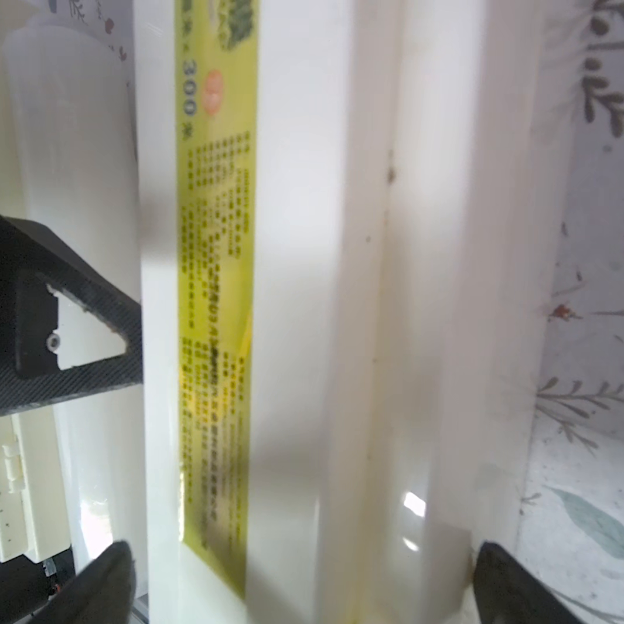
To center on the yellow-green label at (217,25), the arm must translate left.
